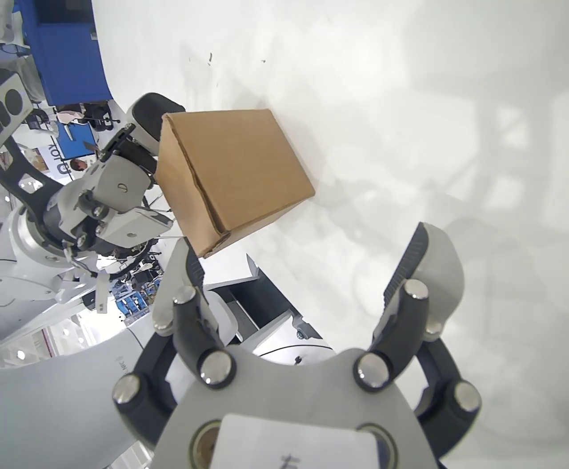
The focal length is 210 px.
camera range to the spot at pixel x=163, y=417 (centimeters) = 6
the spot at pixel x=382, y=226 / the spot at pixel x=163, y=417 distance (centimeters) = 15
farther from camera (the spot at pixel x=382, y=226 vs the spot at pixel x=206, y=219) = spot at pixel x=382, y=226
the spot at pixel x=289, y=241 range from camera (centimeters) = 22
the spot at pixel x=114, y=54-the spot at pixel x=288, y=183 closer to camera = spot at pixel x=288, y=183
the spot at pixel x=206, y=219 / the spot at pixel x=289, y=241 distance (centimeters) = 11
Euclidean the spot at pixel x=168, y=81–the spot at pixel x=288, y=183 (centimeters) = 25
